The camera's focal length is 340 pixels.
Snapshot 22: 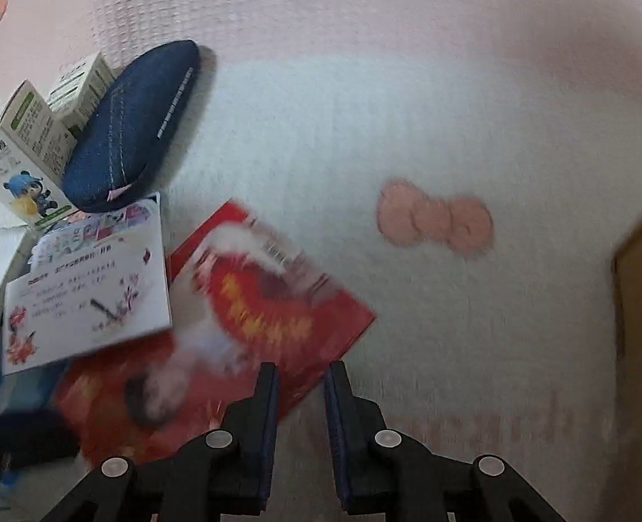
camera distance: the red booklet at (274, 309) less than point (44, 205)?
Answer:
yes
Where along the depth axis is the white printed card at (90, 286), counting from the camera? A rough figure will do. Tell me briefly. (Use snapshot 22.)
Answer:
The camera is 12 cm from the white printed card at (90, 286).
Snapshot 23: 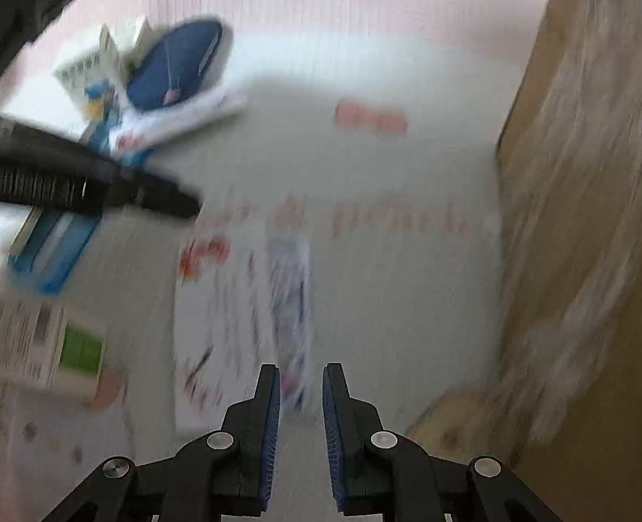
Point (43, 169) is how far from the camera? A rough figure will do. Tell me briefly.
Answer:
Point (43, 169) sits about 8 cm away.
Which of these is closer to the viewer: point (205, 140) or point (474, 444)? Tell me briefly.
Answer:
I'd say point (474, 444).
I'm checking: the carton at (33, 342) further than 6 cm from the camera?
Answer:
yes
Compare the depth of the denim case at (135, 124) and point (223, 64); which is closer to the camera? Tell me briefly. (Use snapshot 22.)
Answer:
The denim case at (135, 124), it seems.
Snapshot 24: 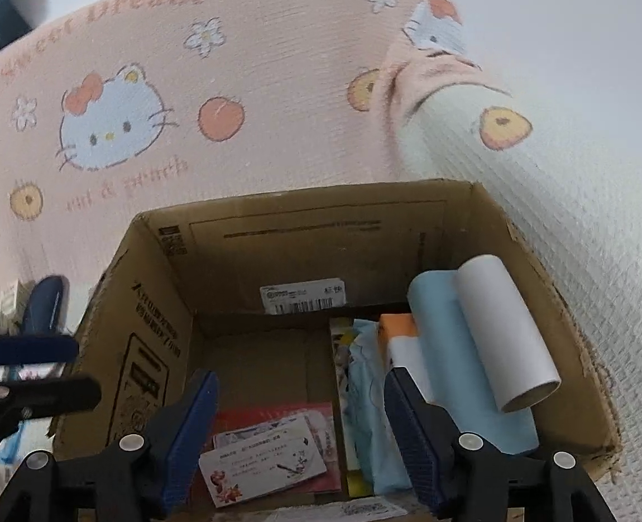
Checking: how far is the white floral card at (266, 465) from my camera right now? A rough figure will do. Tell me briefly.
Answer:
Approximately 26 cm.
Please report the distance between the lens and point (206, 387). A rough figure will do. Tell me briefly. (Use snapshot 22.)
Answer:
The camera is 11 cm from point (206, 387).
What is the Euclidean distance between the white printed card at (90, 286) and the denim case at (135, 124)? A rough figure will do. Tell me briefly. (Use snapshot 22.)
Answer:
Looks like 9 cm.
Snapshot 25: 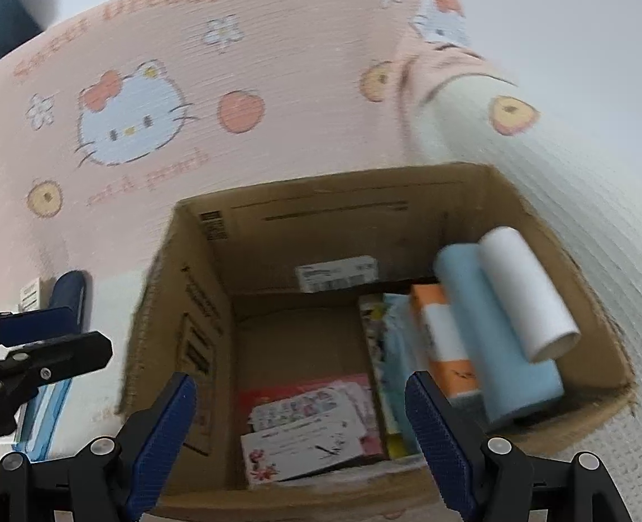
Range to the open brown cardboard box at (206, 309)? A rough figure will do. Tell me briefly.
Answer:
About 29 cm from the camera.
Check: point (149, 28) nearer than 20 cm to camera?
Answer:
no
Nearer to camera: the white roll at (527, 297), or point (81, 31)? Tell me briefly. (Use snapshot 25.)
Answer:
The white roll at (527, 297) is in front.
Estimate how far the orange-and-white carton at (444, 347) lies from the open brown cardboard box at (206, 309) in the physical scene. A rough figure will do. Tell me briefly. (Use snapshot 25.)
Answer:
Around 20 cm, point to point.
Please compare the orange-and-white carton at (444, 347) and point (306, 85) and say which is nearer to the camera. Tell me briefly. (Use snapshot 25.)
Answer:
I'd say the orange-and-white carton at (444, 347).
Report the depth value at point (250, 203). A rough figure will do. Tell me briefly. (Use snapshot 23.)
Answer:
Around 20 cm.
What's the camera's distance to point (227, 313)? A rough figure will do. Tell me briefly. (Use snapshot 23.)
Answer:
That's 17 cm.
